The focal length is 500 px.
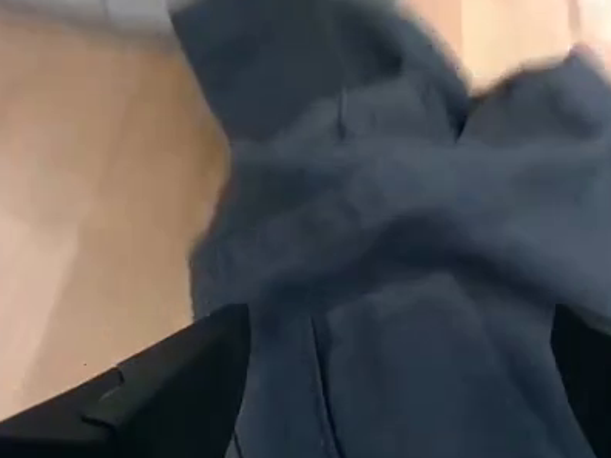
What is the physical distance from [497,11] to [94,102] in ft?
1.037

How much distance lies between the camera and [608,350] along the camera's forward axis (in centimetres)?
7.9

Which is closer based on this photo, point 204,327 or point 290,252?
point 204,327

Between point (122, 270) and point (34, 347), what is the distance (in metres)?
0.046

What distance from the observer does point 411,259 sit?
0.671ft

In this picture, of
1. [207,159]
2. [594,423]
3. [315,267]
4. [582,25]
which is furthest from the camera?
[582,25]

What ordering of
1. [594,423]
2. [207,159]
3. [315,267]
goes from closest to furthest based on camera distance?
1. [594,423]
2. [315,267]
3. [207,159]

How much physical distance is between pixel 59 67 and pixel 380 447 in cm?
26.8

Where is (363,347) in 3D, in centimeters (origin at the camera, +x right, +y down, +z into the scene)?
(2.3, 4.7, 19.3)

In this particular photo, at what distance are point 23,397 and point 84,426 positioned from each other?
0.172 m

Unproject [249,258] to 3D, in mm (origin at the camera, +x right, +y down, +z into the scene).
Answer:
(-22, 12, 206)

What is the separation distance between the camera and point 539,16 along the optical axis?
41.0cm

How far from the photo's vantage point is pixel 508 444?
0.574ft

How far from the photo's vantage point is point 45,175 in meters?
0.264

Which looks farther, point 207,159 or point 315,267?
point 207,159

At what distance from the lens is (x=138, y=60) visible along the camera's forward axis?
30.9cm

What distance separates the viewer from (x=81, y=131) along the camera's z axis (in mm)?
282

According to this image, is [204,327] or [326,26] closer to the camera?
[204,327]

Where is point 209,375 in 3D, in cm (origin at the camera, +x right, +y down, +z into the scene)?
(-1.6, 2.4, 8.4)

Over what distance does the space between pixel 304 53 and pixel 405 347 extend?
0.518 ft

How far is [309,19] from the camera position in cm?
26.3

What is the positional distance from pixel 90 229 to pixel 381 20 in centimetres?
17.9

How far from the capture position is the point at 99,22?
0.300 m
